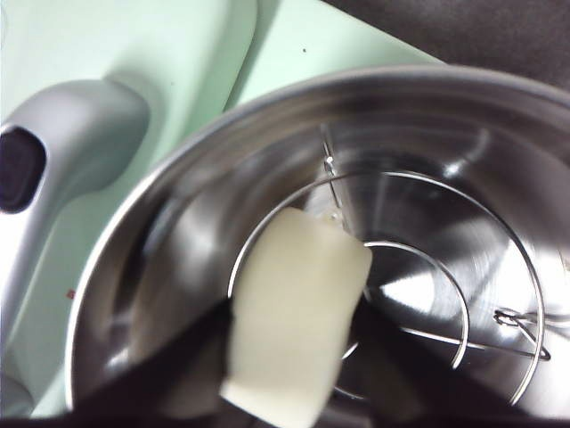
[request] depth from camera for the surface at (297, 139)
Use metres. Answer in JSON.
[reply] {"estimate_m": 0.110}
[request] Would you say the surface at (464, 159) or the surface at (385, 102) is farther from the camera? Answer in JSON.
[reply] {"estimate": "surface at (464, 159)"}
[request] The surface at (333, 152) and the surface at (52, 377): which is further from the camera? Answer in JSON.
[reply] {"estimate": "surface at (52, 377)"}
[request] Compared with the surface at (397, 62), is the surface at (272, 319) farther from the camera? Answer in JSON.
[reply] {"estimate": false}
